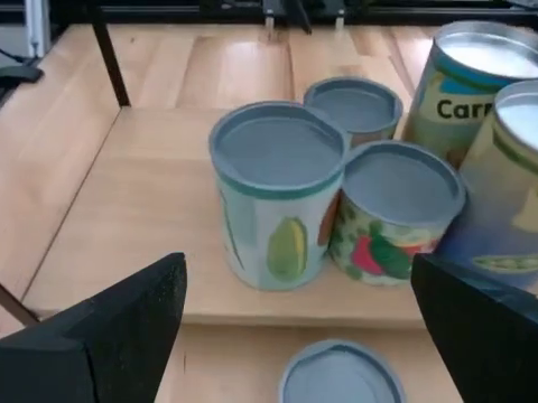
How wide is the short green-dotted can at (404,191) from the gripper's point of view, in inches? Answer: Roughly 2.0 inches.
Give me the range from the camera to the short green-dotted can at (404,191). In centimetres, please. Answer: Around 19.1 centimetres.
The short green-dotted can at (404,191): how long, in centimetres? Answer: About 8.2 centimetres.
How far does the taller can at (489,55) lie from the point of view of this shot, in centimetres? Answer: Estimated at 20.2 centimetres.
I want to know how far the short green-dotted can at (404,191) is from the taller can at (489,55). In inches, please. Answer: Somewhere around 3.7 inches.
